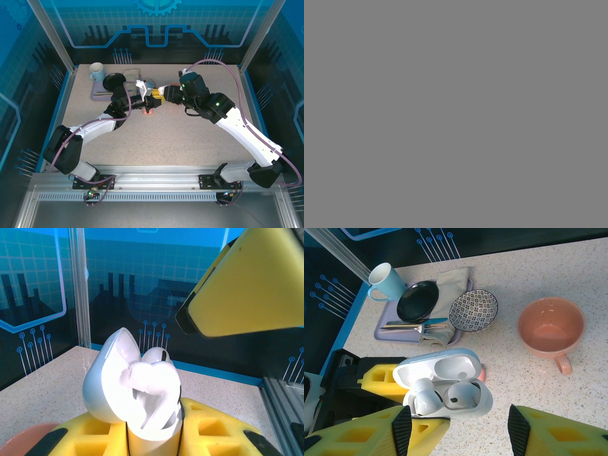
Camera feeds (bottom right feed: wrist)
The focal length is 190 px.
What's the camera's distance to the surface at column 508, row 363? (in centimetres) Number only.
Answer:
42.9
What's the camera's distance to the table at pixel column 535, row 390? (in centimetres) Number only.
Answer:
38.4
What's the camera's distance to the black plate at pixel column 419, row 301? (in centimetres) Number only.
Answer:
59.9
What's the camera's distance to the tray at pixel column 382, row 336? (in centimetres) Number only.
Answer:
61.7
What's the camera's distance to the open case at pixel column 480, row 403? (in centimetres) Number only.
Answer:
12.2
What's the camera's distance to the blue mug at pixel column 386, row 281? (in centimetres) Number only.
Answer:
57.5
